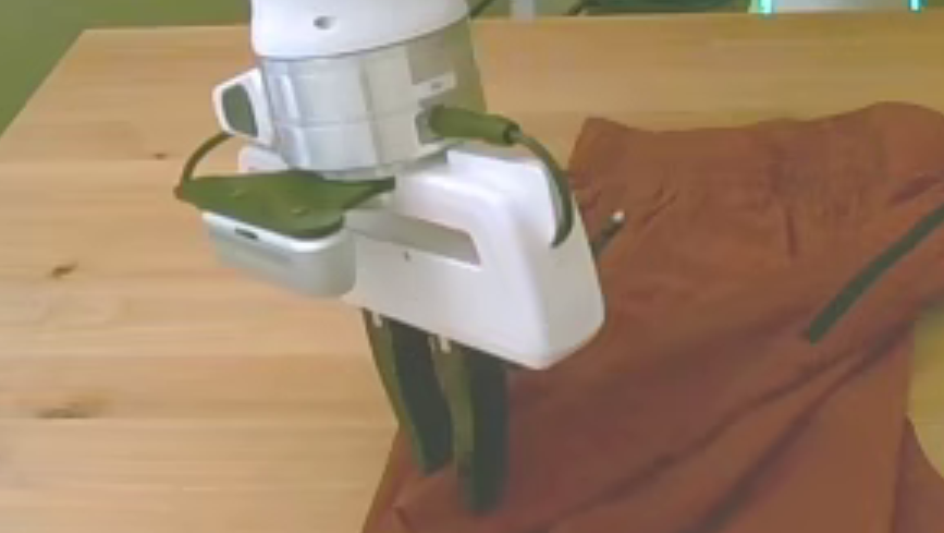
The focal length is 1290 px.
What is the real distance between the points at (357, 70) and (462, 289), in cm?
9.4
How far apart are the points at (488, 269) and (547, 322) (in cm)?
3.0
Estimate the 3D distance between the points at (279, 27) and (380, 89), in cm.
4.5
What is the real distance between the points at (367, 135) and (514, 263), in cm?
7.7
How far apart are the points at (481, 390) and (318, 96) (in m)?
0.149
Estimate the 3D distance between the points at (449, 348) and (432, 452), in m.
0.085
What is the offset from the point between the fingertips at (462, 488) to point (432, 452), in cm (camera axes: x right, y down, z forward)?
-1.4, -1.5, 0.4
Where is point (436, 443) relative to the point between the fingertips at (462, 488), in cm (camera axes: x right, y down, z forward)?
-1.3, -2.0, 0.5
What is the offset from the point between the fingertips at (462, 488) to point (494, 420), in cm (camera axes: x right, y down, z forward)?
1.9, -3.8, -2.9
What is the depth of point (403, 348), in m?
0.577
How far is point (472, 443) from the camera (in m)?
0.557
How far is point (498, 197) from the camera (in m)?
0.471
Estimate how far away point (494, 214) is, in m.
0.472
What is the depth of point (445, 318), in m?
0.518
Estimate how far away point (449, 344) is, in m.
0.537
